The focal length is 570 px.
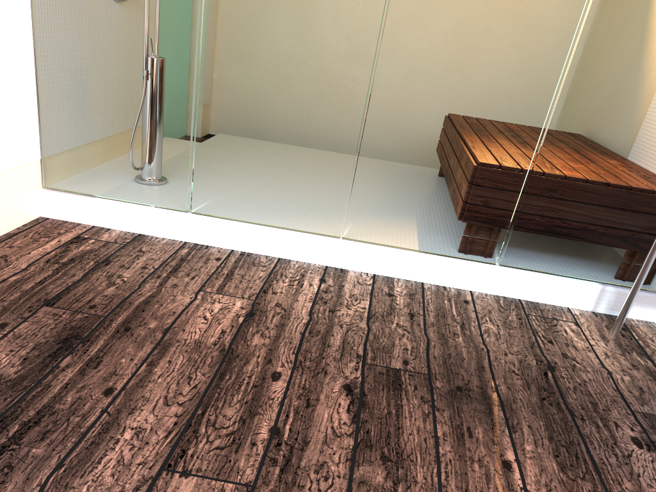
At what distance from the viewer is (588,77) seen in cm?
209

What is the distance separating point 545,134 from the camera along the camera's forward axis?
2186 millimetres

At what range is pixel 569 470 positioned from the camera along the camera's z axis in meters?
1.49

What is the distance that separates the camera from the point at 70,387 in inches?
59.2

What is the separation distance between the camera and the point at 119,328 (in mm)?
1798

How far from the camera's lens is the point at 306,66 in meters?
2.19

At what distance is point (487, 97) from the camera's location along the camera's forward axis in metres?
2.16

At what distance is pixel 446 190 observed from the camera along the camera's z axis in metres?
2.32

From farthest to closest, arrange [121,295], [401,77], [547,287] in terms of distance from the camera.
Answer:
[547,287]
[401,77]
[121,295]

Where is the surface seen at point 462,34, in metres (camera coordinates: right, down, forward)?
(0.50, -0.86, 2.09)

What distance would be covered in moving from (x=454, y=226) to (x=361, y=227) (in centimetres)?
39

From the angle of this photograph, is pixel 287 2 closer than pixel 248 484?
No

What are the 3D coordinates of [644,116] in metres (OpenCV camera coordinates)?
(1.18, -0.57, 2.12)

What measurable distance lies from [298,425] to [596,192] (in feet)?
5.07

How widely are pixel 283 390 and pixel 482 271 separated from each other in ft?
3.85

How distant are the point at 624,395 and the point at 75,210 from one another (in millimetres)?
2300

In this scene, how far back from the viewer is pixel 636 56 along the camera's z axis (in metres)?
2.04

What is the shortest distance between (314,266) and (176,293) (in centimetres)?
65

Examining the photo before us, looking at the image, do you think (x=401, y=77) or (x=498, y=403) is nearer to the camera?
(x=498, y=403)

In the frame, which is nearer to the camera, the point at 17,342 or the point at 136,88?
the point at 17,342

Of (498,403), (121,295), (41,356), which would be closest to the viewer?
(41,356)

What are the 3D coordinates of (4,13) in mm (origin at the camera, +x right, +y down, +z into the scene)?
(-1187, -939, 2085)

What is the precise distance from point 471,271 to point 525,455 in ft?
3.42
